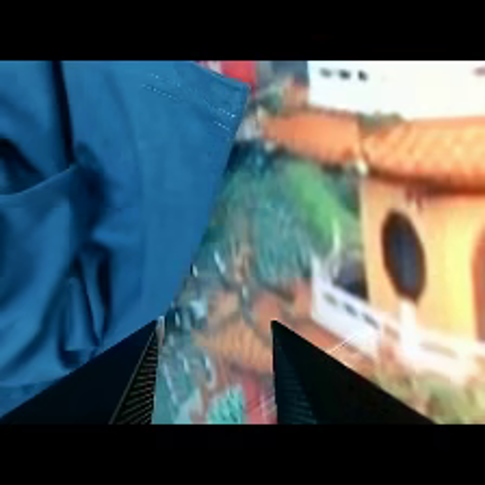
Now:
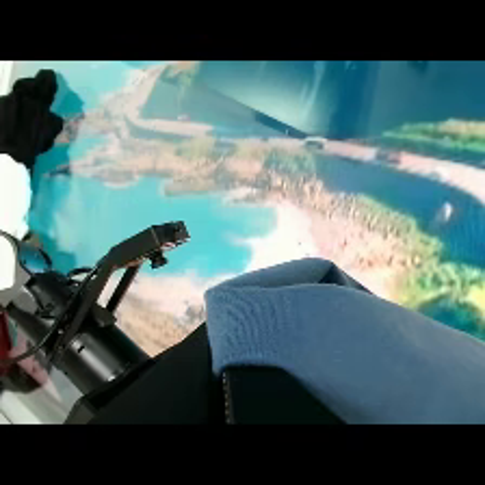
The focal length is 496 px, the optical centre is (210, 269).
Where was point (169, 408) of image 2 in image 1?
on the gripper
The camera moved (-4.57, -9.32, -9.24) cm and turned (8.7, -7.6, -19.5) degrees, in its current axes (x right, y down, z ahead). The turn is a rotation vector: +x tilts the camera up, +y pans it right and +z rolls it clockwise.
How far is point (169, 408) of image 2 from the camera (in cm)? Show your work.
Match in image 1: it moves with the camera, so can't triangulate
Depth ≈ 10.2 cm
